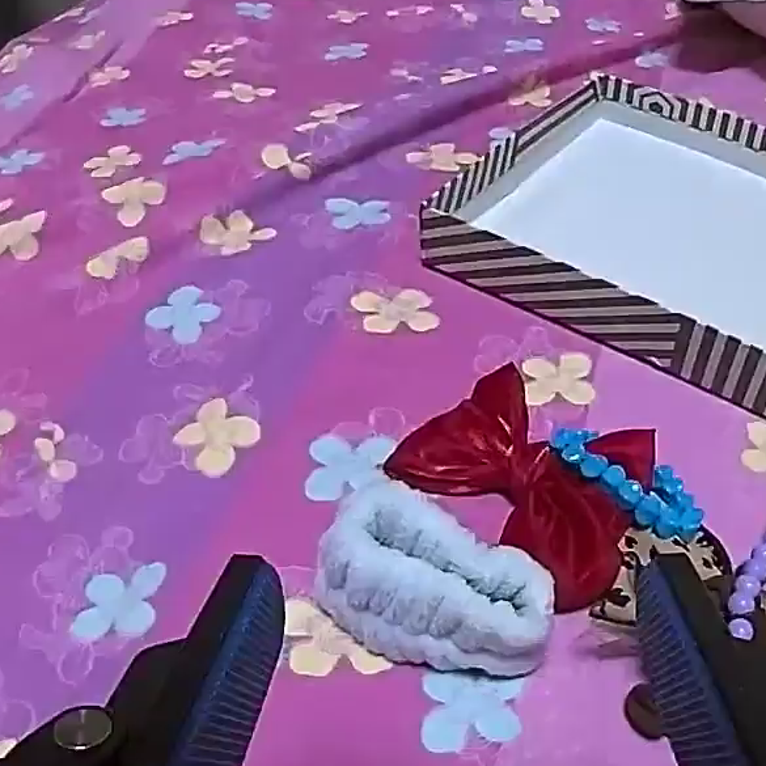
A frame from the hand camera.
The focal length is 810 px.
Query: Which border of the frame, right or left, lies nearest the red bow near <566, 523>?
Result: Right
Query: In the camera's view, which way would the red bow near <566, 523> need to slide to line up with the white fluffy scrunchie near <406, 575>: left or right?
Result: Left
